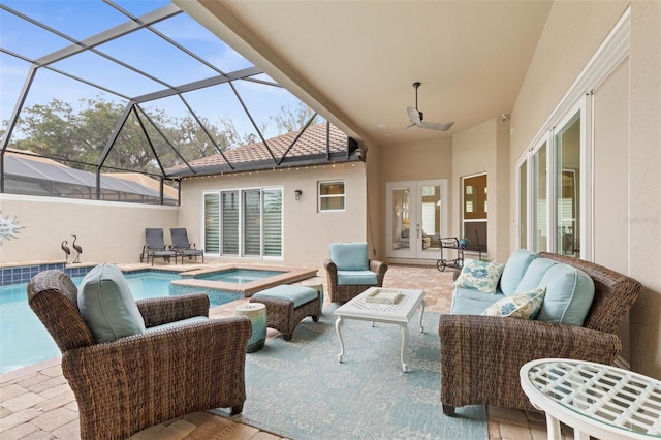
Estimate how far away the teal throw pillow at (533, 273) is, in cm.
229.5
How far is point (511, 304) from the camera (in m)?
1.803
